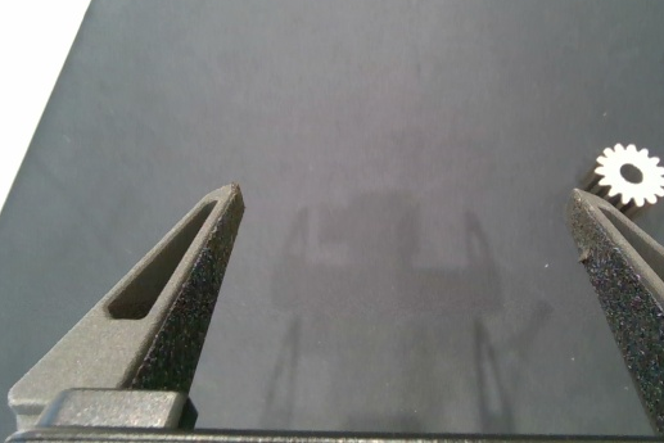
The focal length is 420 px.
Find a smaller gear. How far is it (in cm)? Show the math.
Location: (628, 180)
Endpoints: (598, 158), (659, 196)
Apparent size = sqrt((659 - 598)^2 + (196 - 158)^2) = 72 px
Real size ≈ 4.0 cm
Depth = focal length * real size / apparent size = 420 * 4.0 / 72 = 23.3 cm
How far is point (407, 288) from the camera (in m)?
0.247
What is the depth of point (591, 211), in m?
0.112
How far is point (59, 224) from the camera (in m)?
0.266
